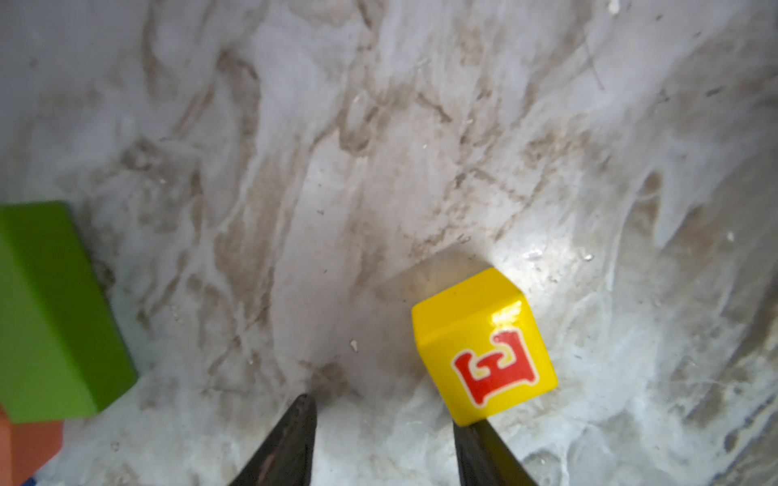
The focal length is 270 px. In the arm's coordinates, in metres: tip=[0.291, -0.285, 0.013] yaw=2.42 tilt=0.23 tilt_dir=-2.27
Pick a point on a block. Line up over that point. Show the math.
Block: pixel (479, 341)
Spot straight below the gripper: (384, 403)
Offset right in the picture: about 0.024 m
Offset up in the picture: about 0.033 m
Picture right, in the arm's axes = (cos(yaw), sin(yaw)) = (cos(2.42), sin(2.42)) = (-0.751, 0.661)
Picture up, in the arm's axes = (-sin(yaw), cos(yaw)) = (-0.661, -0.751)
Move = offset right * picture right + offset up * picture up = 0.024 * (-0.751, 0.661) + 0.033 * (-0.661, -0.751) = (-0.040, -0.009) m
New position = tip + move = (0.291, -0.285) + (-0.040, -0.009) = (0.251, -0.294) m
Distance to move = sqrt((-0.040)^2 + (-0.009)^2) = 0.041 m
Lined up before the move (within 0.02 m)? 0.041 >= 0.02, so no
